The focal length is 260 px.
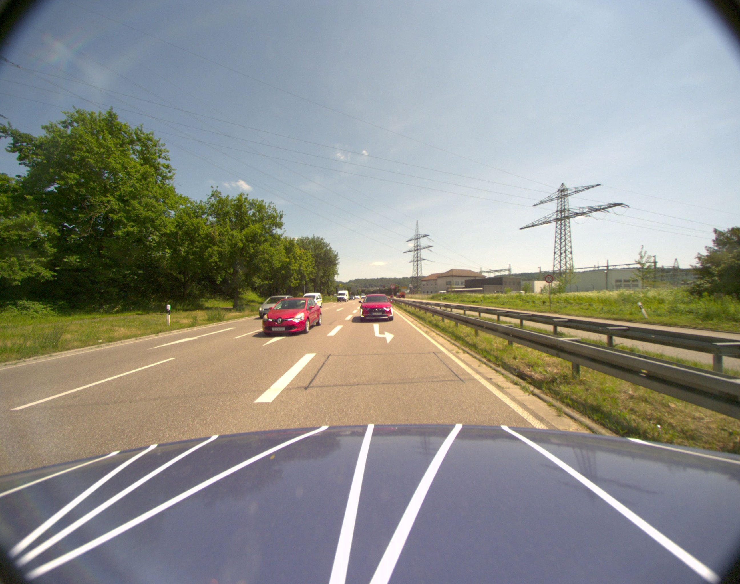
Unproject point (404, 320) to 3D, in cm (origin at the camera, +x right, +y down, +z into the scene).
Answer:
(194, 148, 1528)

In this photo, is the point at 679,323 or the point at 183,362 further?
the point at 679,323

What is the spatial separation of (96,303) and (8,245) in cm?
499

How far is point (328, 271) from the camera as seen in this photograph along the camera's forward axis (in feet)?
211

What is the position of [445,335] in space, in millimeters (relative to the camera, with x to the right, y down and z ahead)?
(2594, 1409, 9110)

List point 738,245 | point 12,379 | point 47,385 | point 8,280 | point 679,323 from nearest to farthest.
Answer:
point 47,385 → point 12,379 → point 679,323 → point 8,280 → point 738,245

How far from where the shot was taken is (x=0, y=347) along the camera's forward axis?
7612 millimetres

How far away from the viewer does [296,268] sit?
3283cm

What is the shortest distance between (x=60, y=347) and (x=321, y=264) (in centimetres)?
5159

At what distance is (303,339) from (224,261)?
13.9 metres

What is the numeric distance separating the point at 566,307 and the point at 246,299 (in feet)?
136

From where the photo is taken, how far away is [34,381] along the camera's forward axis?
219 inches

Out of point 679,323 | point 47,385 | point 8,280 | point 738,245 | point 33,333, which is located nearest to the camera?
point 47,385

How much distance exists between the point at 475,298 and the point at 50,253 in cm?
4571

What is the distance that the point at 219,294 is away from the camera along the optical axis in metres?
38.6

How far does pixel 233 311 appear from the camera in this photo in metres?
21.8

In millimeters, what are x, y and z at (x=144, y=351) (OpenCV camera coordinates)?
(-7441, 1850, 8511)

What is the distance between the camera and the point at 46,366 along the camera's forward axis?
693 cm

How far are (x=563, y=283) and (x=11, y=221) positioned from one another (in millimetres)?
47698

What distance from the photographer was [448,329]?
10322 millimetres

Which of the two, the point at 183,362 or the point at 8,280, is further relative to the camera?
the point at 8,280

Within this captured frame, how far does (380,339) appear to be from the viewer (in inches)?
363
